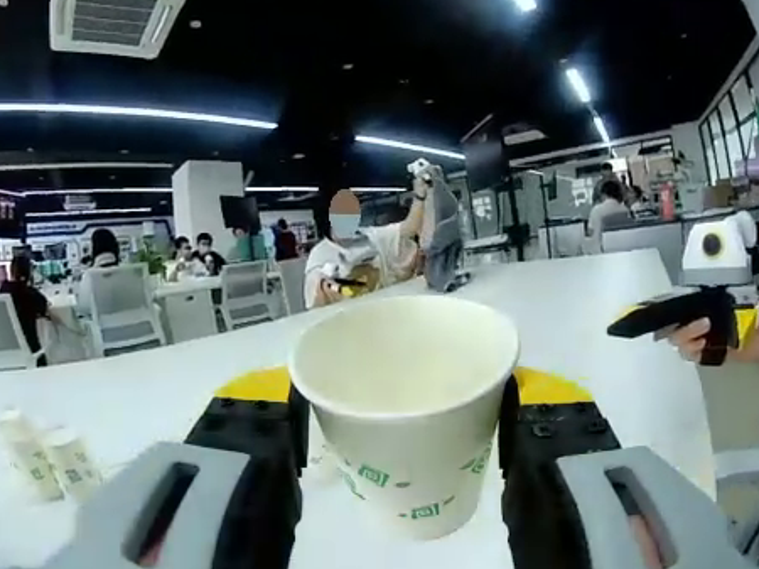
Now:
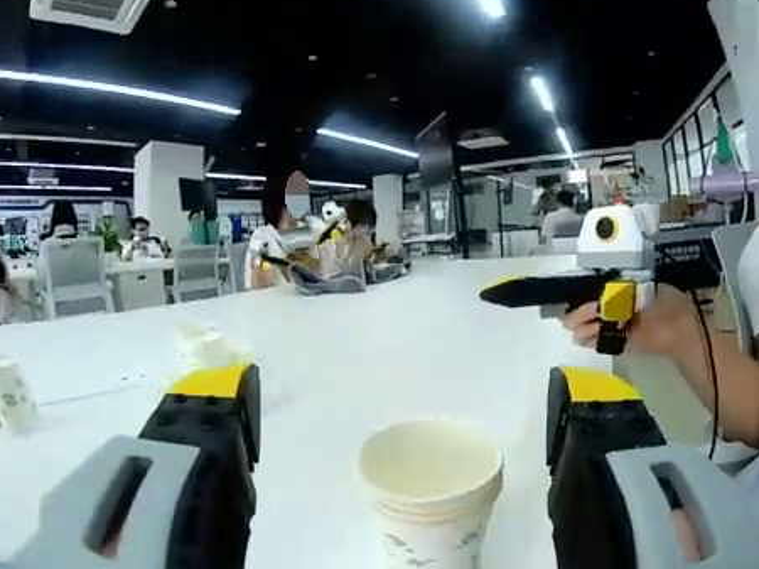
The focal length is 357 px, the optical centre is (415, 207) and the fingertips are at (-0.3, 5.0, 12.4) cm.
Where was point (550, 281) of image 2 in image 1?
[666, 303]
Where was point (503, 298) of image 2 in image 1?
[629, 328]
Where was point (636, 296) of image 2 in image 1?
[756, 318]
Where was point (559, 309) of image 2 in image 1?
[669, 329]
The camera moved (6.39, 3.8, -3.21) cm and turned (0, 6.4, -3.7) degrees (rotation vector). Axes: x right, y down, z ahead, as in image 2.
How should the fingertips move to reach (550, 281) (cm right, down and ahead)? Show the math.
In image 1: (666, 303)
Lens distortion: too large to triangulate
Depth by eye ≈ 31.7 cm
Right of the camera ≈ 12.8 cm
Down from the camera ≈ 7.0 cm
From the fingertips = (right, down, depth) - fingertips = (12.8, 7.0, 31.7) - (-0.3, 5.0, 12.4) = (13.1, 2.0, 19.3) cm
Would closing now pinch that exact spot? no
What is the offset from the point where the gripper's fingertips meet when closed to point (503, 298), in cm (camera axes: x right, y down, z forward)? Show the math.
In image 1: (629, 328)
Lens distortion: too large to triangulate
Depth by eye ≈ 30.3 cm
Right of the camera ≈ 7.8 cm
Down from the camera ≈ 8.0 cm
From the fingertips = (right, down, depth) - fingertips = (7.8, 8.0, 30.3) - (-0.3, 5.0, 12.4) = (8.1, 3.0, 17.9) cm
Would closing now pinch that exact spot? no
